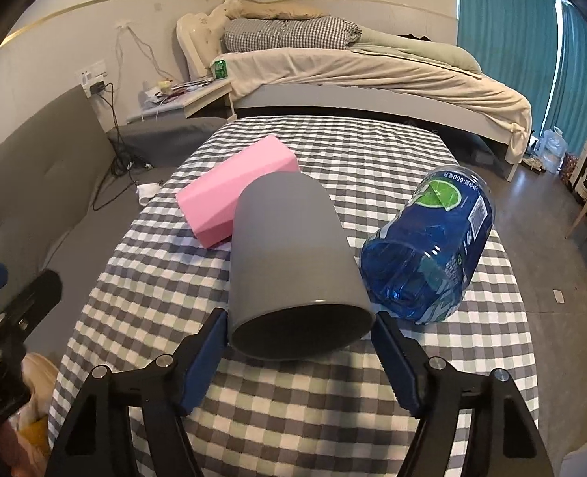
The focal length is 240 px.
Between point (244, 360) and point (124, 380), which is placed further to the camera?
point (244, 360)

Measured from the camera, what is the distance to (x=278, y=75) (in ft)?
3.755

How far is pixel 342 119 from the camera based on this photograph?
0.389m

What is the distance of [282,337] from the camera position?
0.129m

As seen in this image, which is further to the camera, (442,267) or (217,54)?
(217,54)

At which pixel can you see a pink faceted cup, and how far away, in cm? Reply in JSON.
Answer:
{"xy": [235, 189], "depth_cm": 16.9}

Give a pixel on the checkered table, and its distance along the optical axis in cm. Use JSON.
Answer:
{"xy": [294, 418], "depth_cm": 10.9}

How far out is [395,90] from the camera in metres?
1.033

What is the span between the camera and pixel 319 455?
92mm

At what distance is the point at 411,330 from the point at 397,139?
297 mm

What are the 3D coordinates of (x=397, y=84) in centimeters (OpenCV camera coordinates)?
(53.3, -81.6, 100.5)

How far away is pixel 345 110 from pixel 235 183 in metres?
1.560

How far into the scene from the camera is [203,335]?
0.279 ft

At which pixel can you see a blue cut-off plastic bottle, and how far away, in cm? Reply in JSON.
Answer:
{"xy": [432, 252], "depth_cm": 10.4}

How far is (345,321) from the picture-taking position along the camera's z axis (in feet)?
0.401

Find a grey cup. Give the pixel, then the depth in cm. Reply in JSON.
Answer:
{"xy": [290, 260], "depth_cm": 10.1}

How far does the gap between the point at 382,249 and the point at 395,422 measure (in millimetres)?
102

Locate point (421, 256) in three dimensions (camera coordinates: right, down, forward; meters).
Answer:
(0.061, 0.008, 0.105)

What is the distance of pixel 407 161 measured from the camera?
0.924ft

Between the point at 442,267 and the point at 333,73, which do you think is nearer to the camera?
the point at 442,267

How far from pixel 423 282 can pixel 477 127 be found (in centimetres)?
147.2
